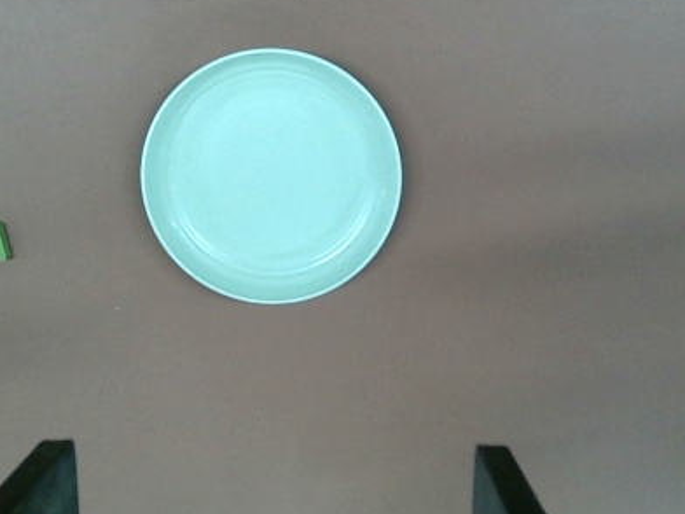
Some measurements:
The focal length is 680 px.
Question: Determine whether the blue plate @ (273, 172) is within 0.2 m of the end-effector fingertips. Return a boolean.
Answer: False

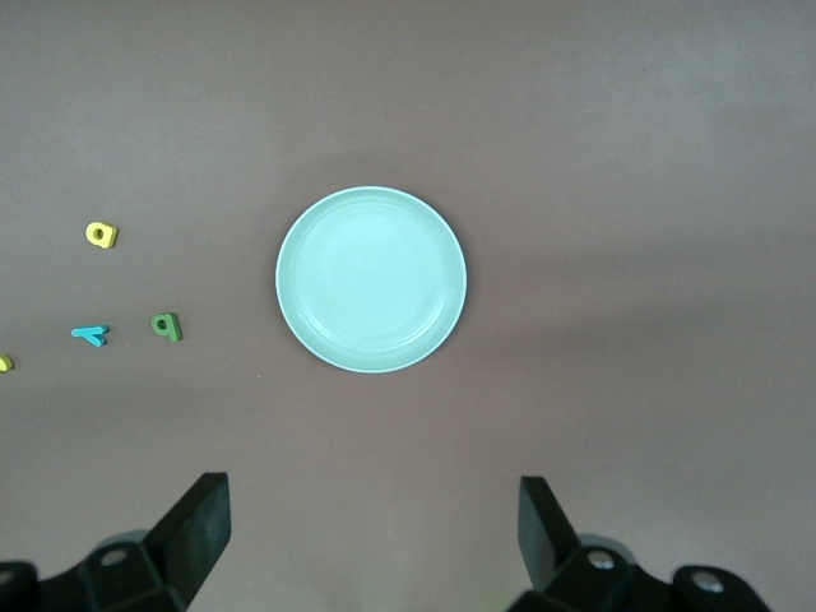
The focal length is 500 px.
Question: Determine whether the blue plate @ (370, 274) is within 0.79 m of the end-effector fingertips. Return a boolean.
Answer: True

